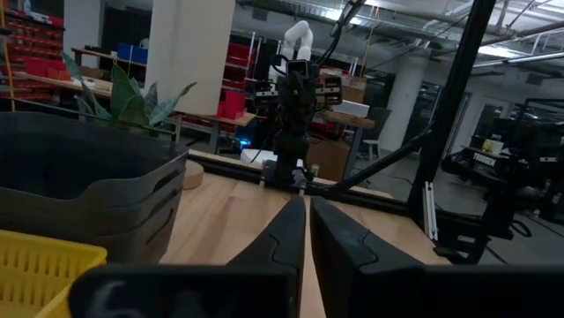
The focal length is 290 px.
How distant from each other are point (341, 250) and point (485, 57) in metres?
5.303

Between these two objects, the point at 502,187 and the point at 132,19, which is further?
the point at 132,19

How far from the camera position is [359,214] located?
739 millimetres

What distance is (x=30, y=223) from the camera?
21.3cm

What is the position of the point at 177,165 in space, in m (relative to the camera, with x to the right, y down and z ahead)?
(-0.115, 0.004, 0.306)

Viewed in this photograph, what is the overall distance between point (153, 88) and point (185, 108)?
7.2 centimetres

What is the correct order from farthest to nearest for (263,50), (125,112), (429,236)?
(263,50) → (429,236) → (125,112)

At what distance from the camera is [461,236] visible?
2.482 feet

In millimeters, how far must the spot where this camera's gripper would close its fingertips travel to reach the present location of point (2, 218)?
244

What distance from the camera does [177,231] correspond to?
1.544ft

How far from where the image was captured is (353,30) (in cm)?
431.4

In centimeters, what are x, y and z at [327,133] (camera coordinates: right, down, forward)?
(41.0, -26.3, 272.5)

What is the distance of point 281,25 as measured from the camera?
13.736 ft

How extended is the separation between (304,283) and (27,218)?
1.078 feet

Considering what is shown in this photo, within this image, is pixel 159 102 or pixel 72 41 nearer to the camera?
pixel 159 102

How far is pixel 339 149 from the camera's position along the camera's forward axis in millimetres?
2485

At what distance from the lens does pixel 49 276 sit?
212 millimetres

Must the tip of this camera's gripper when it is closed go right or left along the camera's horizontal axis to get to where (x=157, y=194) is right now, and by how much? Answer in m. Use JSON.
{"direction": "left", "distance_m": 0.129}

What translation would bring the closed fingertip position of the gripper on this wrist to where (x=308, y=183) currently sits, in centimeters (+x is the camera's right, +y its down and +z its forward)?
(5.9, 4.2, 70.1)

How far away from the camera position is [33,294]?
219 millimetres

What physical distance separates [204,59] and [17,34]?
10.260ft

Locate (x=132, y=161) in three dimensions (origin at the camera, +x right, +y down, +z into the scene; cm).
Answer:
(-19.2, 0.0, 36.0)

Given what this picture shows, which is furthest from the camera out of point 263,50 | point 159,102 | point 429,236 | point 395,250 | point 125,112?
point 263,50

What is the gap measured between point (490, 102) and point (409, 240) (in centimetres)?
477.4

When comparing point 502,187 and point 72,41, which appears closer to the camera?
point 502,187

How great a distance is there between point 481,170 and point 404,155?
1.000ft

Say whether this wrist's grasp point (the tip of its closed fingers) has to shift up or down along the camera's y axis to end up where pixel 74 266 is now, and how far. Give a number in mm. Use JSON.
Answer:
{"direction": "down", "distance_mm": 57}
